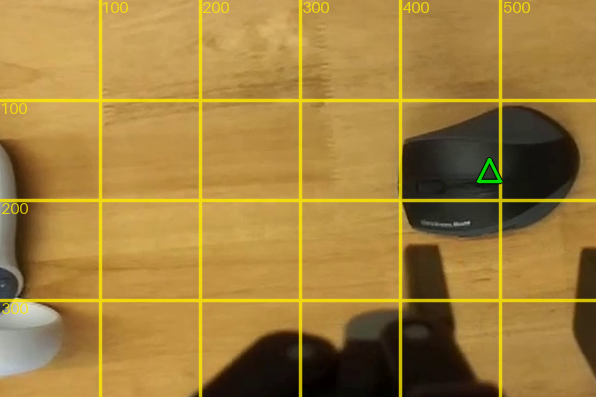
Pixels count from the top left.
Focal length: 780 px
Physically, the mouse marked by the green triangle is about 104 millimeters in length.
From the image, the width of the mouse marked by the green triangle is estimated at 67 millimeters.
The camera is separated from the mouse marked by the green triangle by 432 millimeters.
